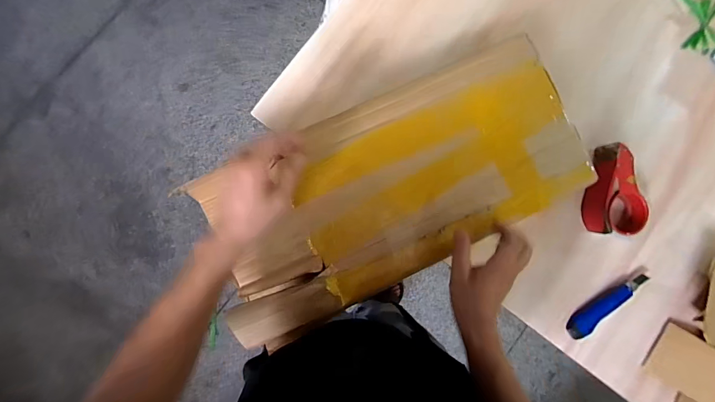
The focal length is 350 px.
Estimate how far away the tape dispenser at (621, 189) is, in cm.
61.5
